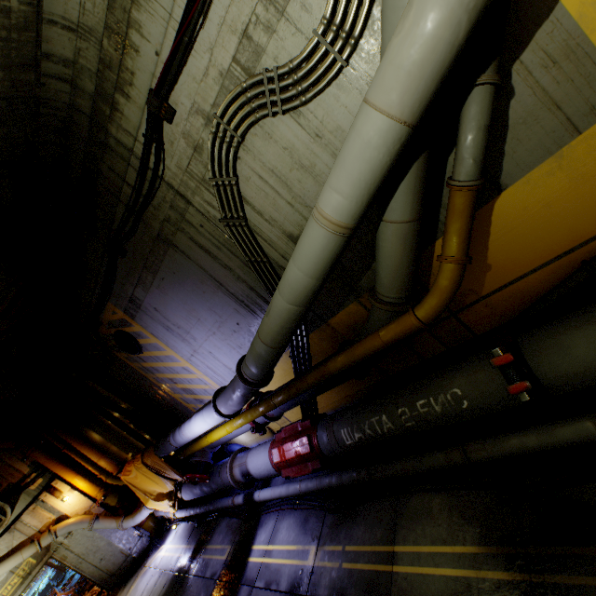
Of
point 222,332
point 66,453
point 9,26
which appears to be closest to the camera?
point 9,26

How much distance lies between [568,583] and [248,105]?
542 centimetres

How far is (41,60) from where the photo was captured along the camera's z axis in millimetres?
3750

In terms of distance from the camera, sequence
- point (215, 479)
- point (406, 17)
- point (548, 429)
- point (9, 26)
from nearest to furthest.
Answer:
point (406, 17)
point (548, 429)
point (9, 26)
point (215, 479)

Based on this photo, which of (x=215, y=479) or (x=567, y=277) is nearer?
(x=567, y=277)

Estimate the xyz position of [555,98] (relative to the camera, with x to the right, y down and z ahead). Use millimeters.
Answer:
(2354, -1826, 2725)

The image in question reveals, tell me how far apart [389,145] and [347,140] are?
0.36 meters

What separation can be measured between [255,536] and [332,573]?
2597 mm

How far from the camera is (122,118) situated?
428cm

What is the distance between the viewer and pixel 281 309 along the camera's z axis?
3.67 m

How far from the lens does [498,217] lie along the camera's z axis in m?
3.41

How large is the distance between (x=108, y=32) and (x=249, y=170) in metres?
2.31

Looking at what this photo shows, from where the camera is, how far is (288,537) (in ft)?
17.1

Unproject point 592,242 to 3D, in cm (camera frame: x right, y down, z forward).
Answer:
(321, -60, 325)

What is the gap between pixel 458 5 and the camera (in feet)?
5.86

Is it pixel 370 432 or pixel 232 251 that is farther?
pixel 232 251

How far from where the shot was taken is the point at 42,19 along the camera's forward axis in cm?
345

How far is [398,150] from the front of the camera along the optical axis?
7.81 ft

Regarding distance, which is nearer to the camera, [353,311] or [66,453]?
[353,311]

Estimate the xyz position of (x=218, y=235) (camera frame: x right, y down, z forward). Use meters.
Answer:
(-1.31, -1.03, 4.89)

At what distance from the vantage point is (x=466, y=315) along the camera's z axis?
4227 mm

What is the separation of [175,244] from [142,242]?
756 mm

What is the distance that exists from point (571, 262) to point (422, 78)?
9.48 feet
